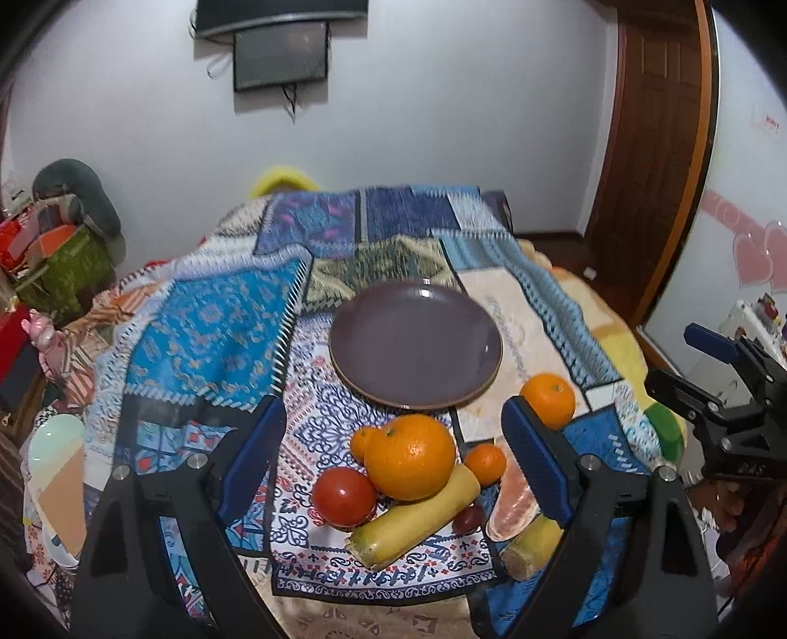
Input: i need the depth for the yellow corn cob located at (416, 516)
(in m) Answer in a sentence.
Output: The camera is separated from the yellow corn cob located at (416, 516) by 0.178m.
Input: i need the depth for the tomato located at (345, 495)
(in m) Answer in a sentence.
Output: The camera is separated from the tomato located at (345, 495) by 0.181m.
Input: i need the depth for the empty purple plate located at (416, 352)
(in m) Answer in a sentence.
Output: The camera is separated from the empty purple plate located at (416, 352) by 0.337m.
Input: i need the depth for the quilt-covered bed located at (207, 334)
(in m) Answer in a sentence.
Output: The camera is separated from the quilt-covered bed located at (207, 334) by 0.312m.
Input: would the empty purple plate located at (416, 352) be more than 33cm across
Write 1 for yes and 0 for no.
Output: 0
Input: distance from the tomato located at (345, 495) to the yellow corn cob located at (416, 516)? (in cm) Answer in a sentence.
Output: The real-world distance between the tomato located at (345, 495) and the yellow corn cob located at (416, 516) is approximately 5.2cm.
